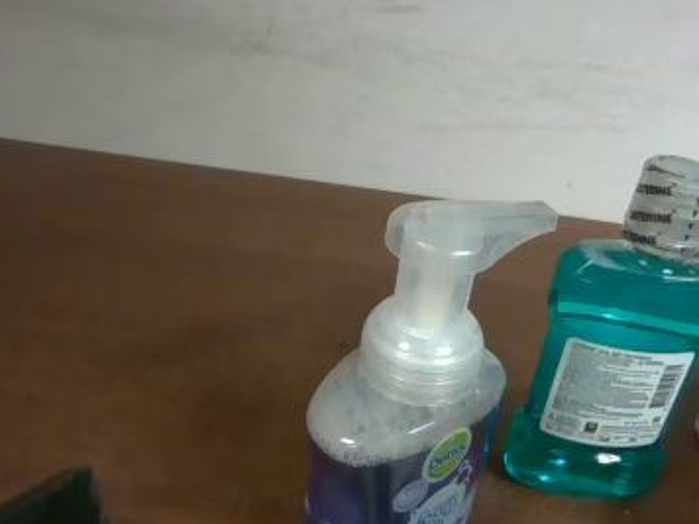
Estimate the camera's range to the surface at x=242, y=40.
22.7 inches
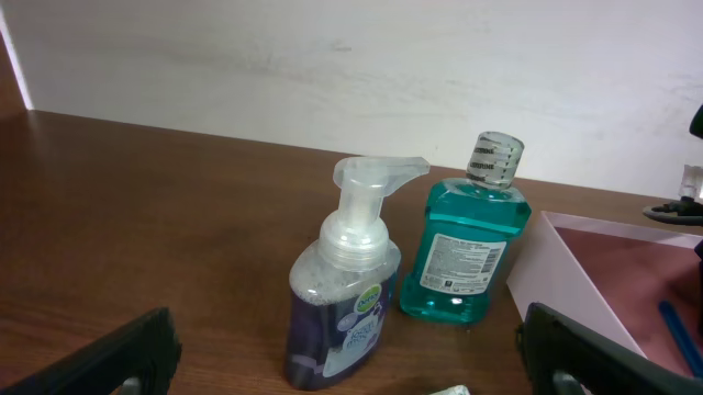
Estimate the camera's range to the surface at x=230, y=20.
20.7 inches
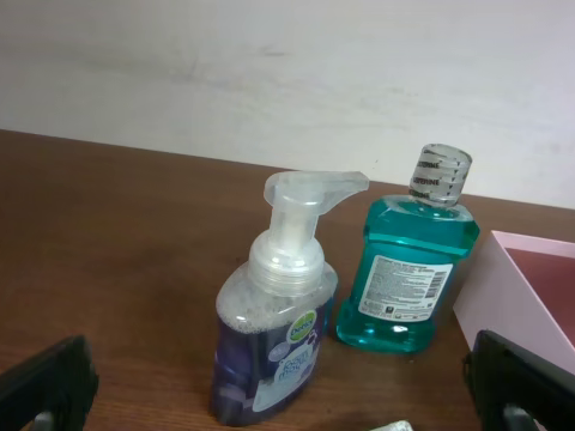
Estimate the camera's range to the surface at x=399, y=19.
20.1 inches
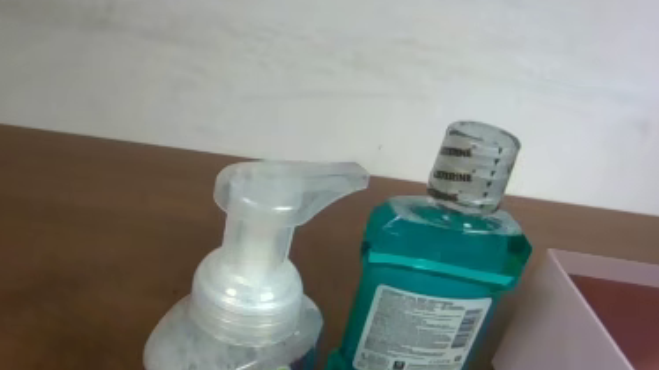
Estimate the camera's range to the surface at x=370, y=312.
11.2 inches
